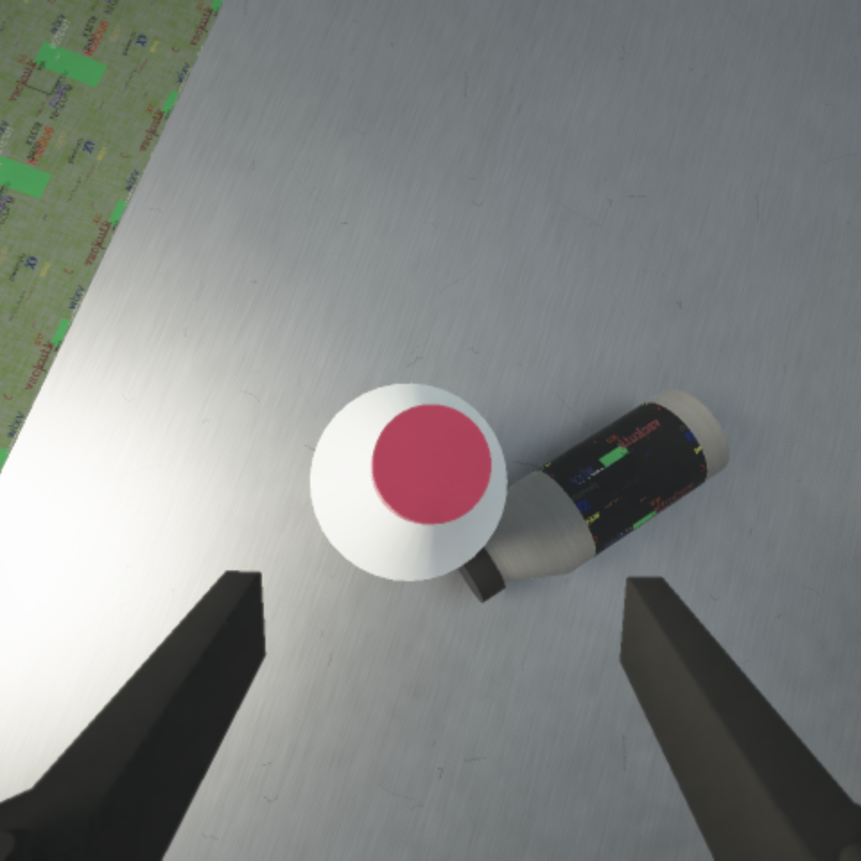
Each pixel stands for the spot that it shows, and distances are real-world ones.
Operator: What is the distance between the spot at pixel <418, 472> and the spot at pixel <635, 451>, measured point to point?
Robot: Roughly 7.0 inches
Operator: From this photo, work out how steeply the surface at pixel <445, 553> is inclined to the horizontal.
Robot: Roughly 61 degrees
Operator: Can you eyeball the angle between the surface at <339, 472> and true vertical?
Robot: Roughly 29 degrees
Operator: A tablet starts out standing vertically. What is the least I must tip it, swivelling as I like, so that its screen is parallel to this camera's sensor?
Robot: Roughly 78 degrees
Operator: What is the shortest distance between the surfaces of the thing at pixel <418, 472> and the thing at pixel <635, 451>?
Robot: Roughly 0.3 inches
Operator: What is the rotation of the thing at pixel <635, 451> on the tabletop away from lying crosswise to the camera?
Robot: Roughly 31 degrees
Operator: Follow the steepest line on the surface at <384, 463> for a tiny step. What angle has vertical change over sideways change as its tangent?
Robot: Roughly 0 degrees
